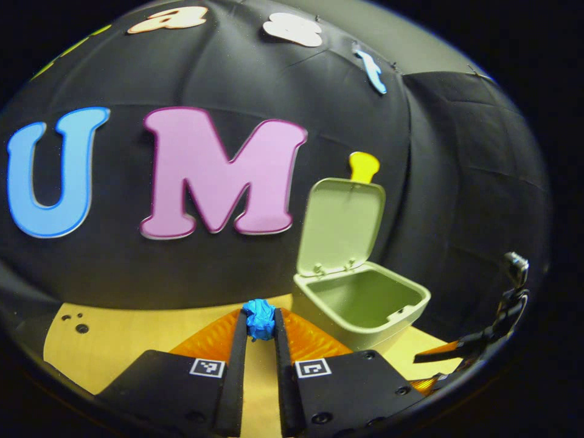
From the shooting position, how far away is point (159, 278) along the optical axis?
14.94 inches

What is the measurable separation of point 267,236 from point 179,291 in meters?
0.299

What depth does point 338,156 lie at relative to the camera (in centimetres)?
51.9

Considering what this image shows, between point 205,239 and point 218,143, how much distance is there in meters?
0.244

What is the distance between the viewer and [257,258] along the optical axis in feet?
1.679

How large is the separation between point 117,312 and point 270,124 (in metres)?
0.773

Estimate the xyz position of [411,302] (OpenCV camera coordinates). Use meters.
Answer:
(0.250, 0.182, 0.303)

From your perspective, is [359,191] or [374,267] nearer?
[359,191]

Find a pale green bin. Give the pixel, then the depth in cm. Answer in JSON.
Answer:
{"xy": [361, 307], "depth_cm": 42.4}

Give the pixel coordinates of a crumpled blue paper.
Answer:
(260,317)

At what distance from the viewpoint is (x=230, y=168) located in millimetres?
385

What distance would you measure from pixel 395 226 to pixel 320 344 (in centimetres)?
91.6

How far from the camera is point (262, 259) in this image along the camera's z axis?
523mm

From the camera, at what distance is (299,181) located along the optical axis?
476 millimetres

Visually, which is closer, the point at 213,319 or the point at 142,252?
the point at 142,252

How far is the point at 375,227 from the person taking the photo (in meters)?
0.398

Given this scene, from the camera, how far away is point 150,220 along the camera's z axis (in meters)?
0.324

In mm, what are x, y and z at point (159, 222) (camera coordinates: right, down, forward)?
(-272, 8, 337)

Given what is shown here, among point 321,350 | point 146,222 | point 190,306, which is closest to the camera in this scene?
point 321,350
